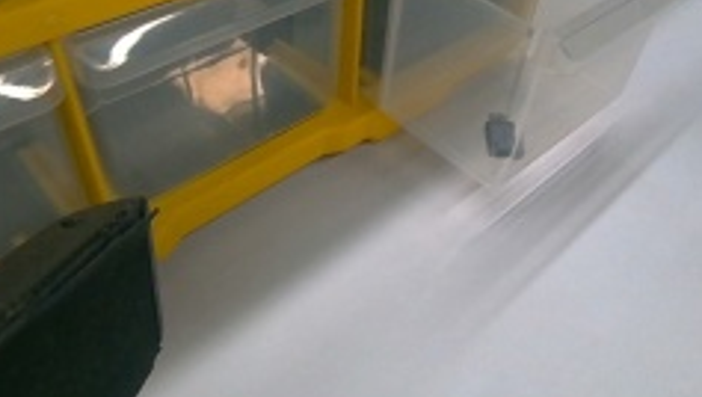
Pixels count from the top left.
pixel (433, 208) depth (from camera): 29 cm
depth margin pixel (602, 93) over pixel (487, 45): 7 cm
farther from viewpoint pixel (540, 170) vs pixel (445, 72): pixel (540, 170)
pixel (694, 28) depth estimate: 43 cm
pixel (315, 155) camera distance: 30 cm
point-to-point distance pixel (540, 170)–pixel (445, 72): 9 cm
